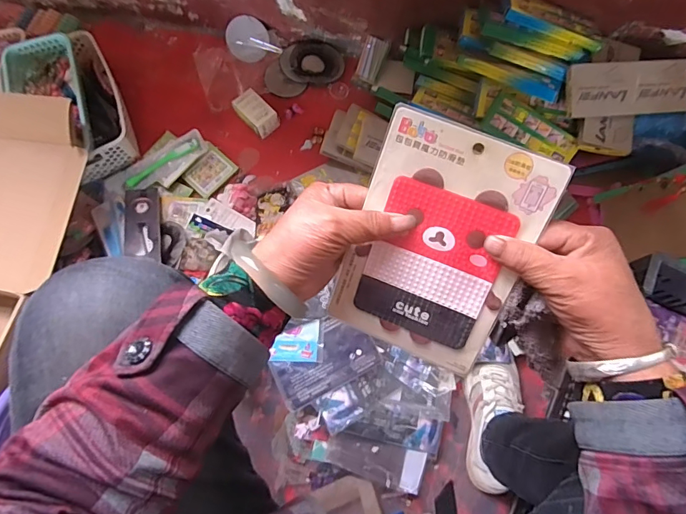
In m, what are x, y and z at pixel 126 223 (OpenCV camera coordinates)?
(-0.388, -0.063, 0.793)

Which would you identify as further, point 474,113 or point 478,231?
point 474,113

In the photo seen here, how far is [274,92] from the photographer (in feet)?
3.02

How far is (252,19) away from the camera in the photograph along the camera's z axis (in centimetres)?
88.0

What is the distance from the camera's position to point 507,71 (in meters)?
0.73

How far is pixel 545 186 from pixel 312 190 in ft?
0.53

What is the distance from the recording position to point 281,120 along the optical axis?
0.90 m

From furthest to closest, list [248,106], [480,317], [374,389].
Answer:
[248,106] → [374,389] → [480,317]

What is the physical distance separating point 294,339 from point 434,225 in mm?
466

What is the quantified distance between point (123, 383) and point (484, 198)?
264 mm

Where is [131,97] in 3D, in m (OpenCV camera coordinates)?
(-0.447, -0.340, 0.913)

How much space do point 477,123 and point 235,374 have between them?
2.153ft

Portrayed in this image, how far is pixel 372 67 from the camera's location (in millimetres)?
912

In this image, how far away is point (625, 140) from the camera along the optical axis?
0.74 metres

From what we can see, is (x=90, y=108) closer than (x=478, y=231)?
No

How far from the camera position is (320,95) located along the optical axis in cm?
91.2

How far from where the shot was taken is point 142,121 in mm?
906

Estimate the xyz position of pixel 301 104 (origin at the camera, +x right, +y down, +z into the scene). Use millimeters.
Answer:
(-87, -328, 912)

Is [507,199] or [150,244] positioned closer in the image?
[507,199]

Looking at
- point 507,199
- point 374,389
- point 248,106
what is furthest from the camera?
point 248,106

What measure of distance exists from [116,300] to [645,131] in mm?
851

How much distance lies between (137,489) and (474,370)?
56.9 cm

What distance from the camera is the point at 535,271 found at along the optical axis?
0.28 meters
